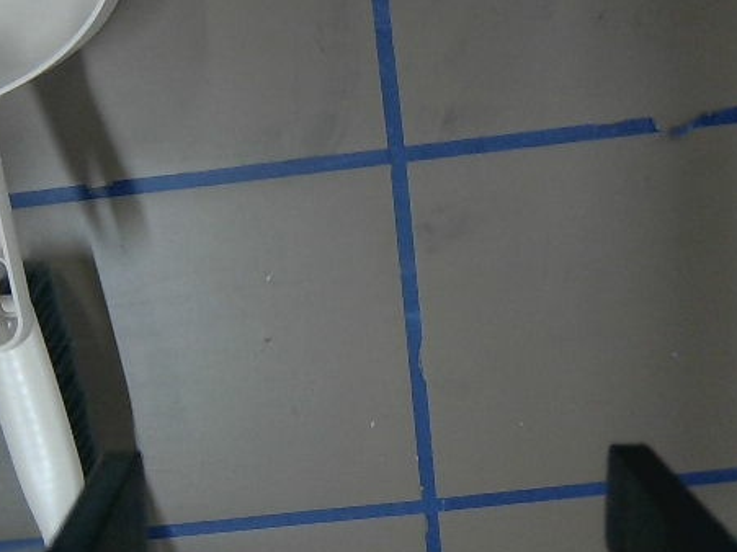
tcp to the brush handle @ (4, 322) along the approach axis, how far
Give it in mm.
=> approx. 220 millimetres
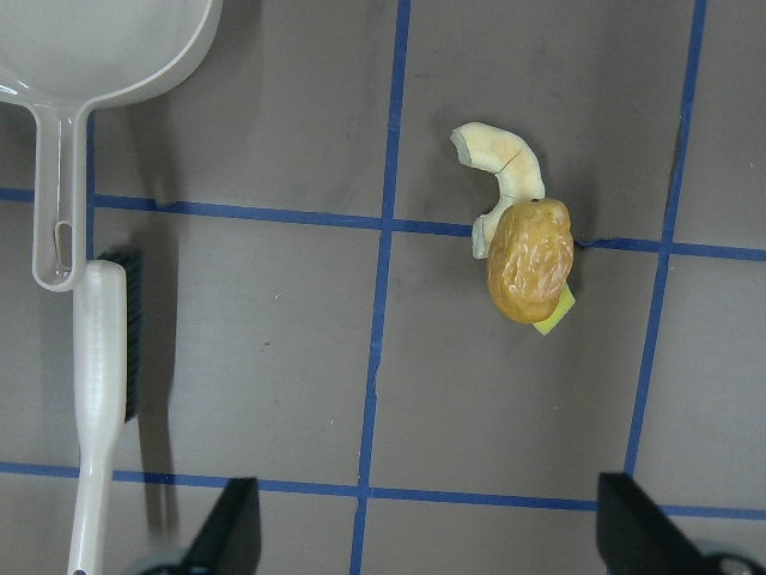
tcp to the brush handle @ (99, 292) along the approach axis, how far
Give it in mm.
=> approx. 243 millimetres
